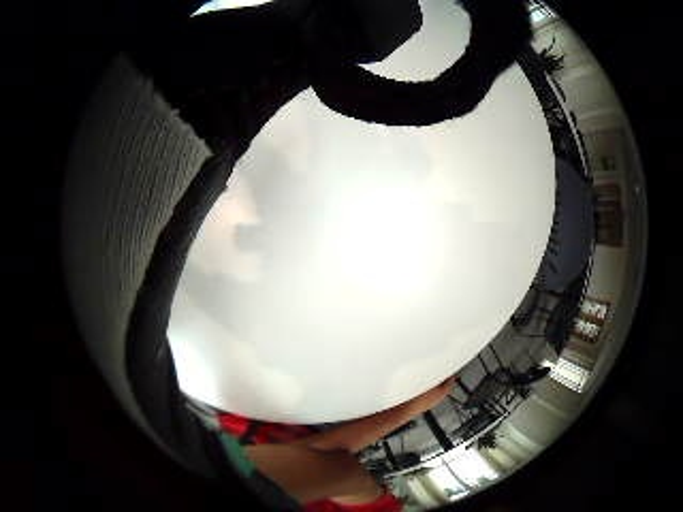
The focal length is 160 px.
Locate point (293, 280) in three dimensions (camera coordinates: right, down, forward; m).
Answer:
(-0.025, 0.016, 0.071)

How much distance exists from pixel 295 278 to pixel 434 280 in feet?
0.234

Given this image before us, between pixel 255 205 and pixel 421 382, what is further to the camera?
pixel 421 382

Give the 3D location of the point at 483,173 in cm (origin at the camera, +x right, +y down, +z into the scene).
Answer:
(8.7, -4.6, 7.6)

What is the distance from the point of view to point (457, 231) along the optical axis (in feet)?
0.256

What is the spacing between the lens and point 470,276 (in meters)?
0.083

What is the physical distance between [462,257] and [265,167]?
0.374ft

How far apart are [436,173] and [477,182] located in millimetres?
32

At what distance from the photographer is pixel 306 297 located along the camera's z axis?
73 mm

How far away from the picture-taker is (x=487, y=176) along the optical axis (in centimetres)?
7.7

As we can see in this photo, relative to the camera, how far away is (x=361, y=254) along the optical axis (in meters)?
0.073

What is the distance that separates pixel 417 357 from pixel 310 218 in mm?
105

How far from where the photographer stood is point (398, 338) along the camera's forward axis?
8.1cm

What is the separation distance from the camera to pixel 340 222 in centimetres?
7.1

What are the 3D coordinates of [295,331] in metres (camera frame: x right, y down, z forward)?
(-0.026, 0.043, 0.074)

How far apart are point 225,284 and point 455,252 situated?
0.407 feet

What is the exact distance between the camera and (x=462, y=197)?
0.250 ft

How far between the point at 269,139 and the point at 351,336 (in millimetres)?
107

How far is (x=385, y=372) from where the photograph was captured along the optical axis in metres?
0.084
